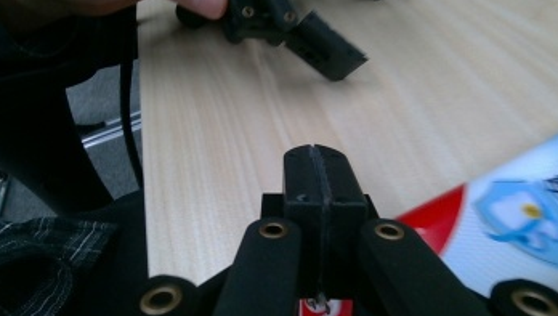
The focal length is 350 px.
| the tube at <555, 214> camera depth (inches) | 4.6 |
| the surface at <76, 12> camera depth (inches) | 8.6 |
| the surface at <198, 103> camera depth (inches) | 8.6 |
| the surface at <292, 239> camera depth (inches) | 2.6 |
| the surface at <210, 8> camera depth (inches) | 6.4 |
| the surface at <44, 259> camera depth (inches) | 7.8 |
